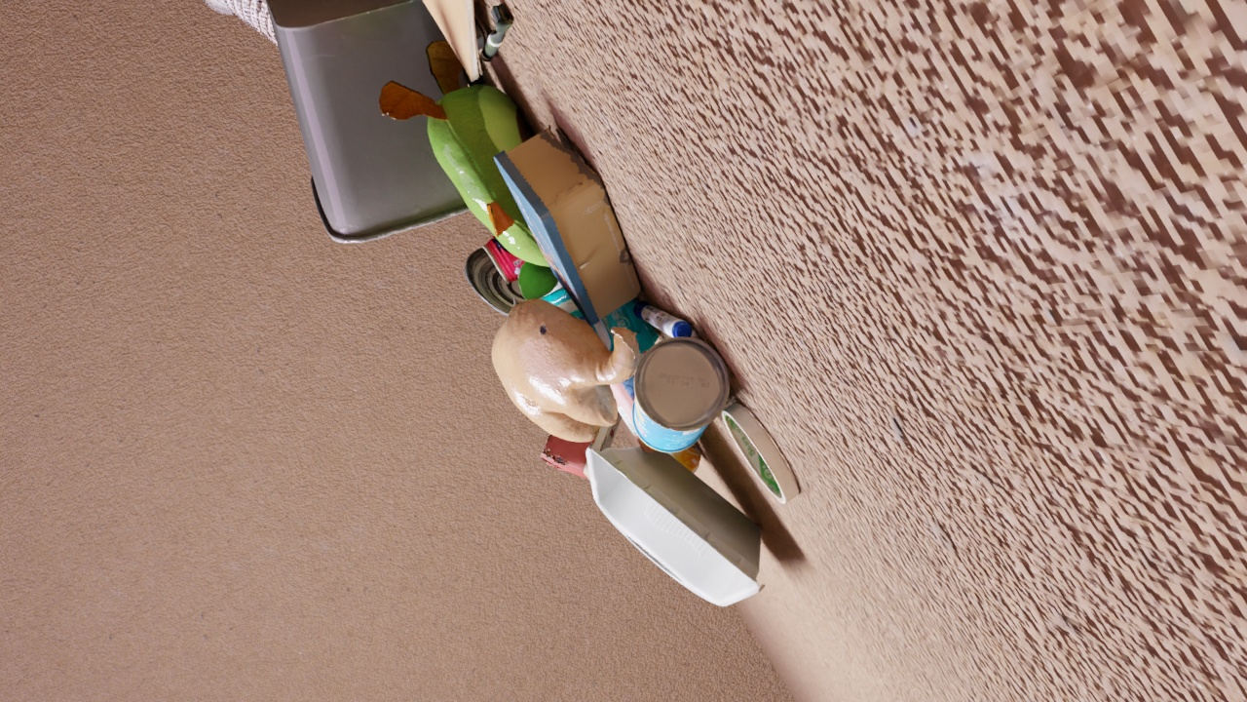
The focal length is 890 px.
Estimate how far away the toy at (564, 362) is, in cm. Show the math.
Edge pixels: (497, 330), (630, 377)
True size across the view ≈ 12.7 cm
Apparent size = √((630 - 497)² + (377 - 330)²) = 141 px
Depth = focal length × true size / apparent size = 890 × 12.7 / 141 = 80.2 cm
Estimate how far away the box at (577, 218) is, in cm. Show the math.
Edge pixels: (531, 137), (620, 307)
True size across the view ≈ 16.0 cm
Apparent size = √((620 - 531)² + (307 - 137)²) = 192 px
Depth = focal length × true size / apparent size = 890 × 16.0 / 192 = 74.2 cm
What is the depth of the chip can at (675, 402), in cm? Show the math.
Edge pixels: (679, 337), (679, 451)
True size across the view ≈ 9.4 cm
Apparent size = 451 - 337 = 114 px
Depth = focal length × true size / apparent size = 890 × 9.4 / 114 = 73.4 cm
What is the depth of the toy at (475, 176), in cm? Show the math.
Edge pixels: (389, 81), (552, 289)
True size across the view ≈ 24.7 cm
Apparent size = √((552 - 389)² + (289 - 81)²) = 264 px
Depth = focal length × true size / apparent size = 890 × 24.7 / 264 = 83.3 cm
